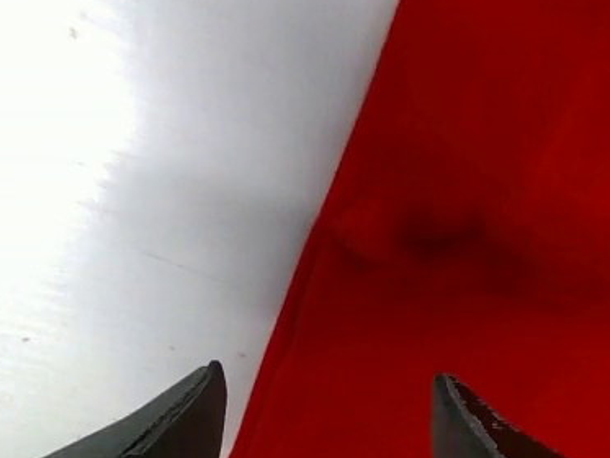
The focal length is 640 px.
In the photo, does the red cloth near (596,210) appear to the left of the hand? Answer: No
